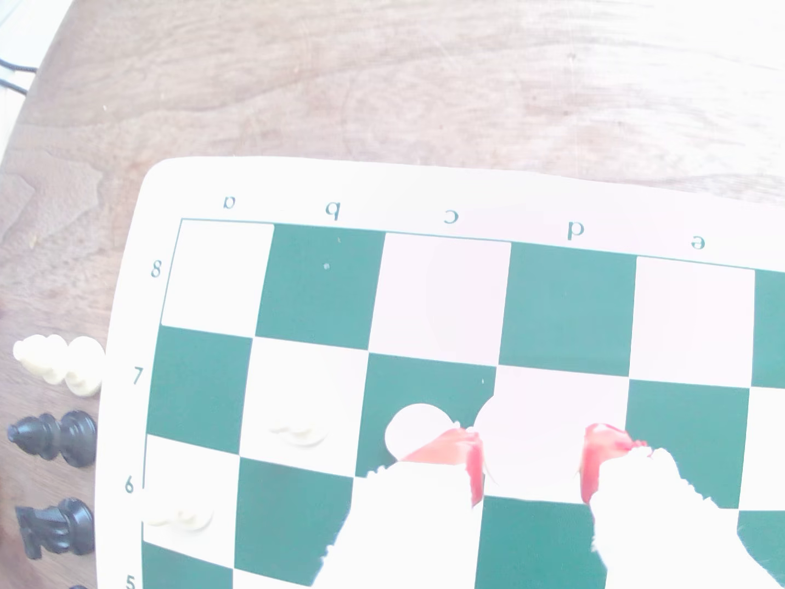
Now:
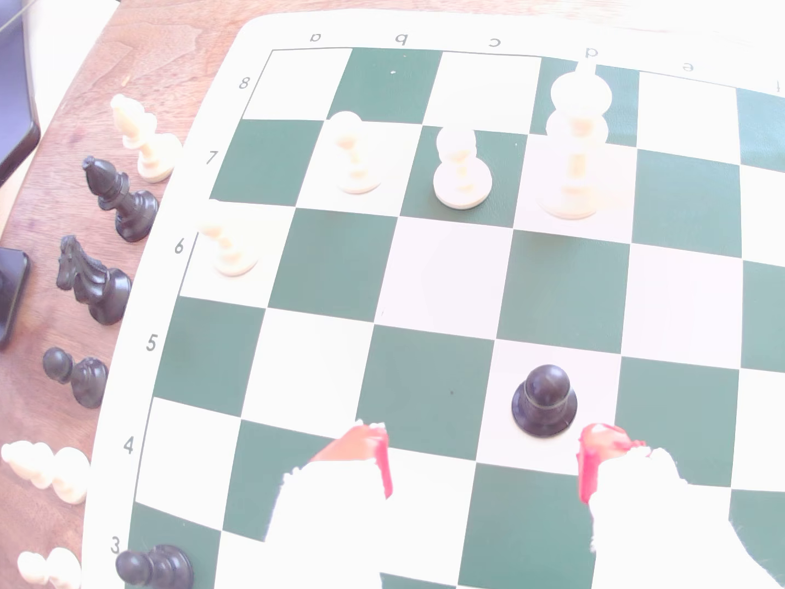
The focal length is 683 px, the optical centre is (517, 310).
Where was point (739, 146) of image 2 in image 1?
[750, 362]
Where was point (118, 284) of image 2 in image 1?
[78, 517]
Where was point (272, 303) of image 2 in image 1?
[239, 566]
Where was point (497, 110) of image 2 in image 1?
[458, 330]
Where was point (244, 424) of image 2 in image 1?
out of view
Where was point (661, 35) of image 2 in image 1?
[665, 191]
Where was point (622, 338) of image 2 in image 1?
out of view
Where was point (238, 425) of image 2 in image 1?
out of view
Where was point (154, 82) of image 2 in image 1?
[62, 248]
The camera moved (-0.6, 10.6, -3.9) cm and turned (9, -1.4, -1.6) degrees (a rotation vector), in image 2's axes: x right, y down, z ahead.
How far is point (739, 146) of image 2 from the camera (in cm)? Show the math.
Match in image 1: (750, 362)
Lens distortion: too large to triangulate
Depth ~ 22.5 cm
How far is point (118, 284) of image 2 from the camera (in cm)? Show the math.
Match in image 1: (78, 517)
Lens distortion: too large to triangulate
Depth ~ 20.4 cm
